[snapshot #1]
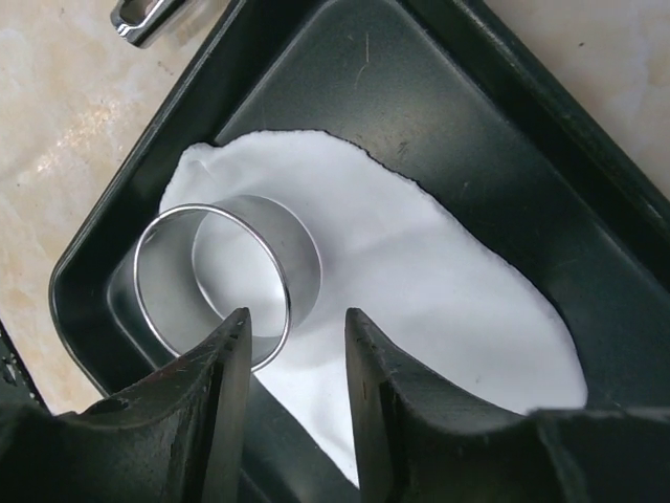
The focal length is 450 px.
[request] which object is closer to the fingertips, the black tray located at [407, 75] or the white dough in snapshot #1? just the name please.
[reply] white dough
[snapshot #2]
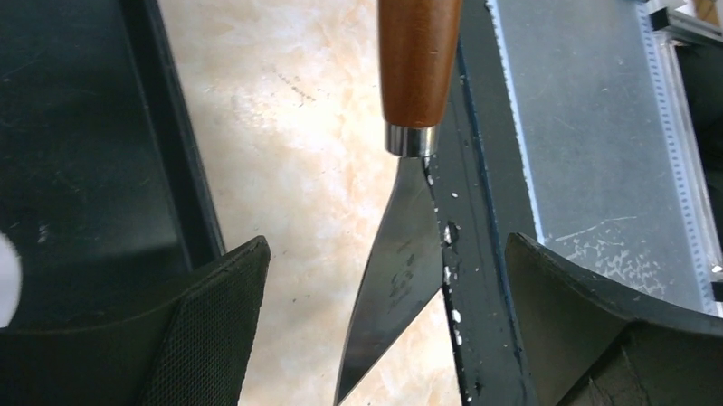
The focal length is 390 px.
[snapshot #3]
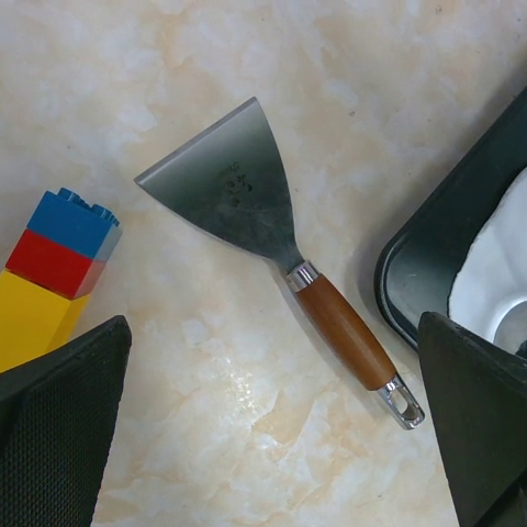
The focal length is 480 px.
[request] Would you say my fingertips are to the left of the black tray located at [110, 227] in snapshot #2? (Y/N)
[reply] N
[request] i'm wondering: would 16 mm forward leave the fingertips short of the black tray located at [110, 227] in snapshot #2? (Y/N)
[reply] Y
